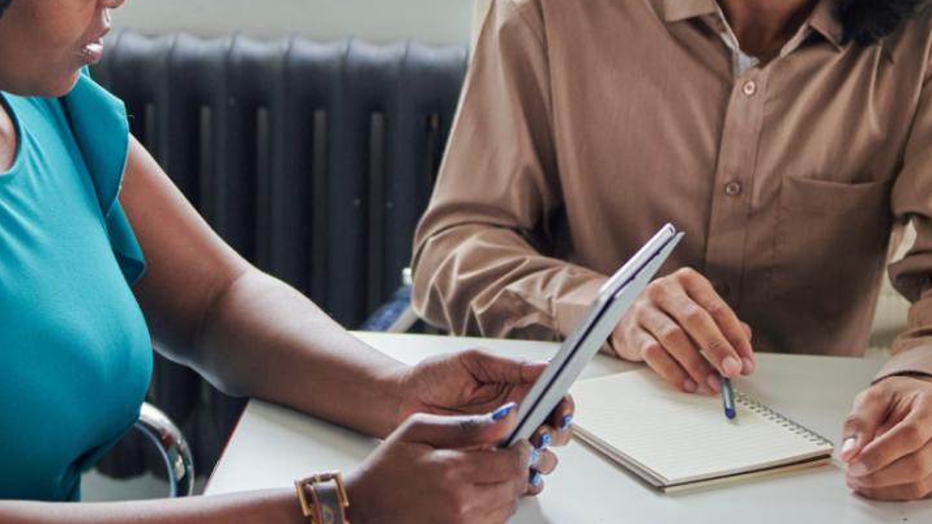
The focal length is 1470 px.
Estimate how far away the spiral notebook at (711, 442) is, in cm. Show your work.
Edges: (573, 391), (832, 459)
Actual span: about 22.2 cm
Span in the image = sqrt((832 - 573)^2 + (459 - 391)^2) = 268 px
Distance = focal length * actual span / span in the image = 1470 * 22.2 / 268 = 121.8 cm
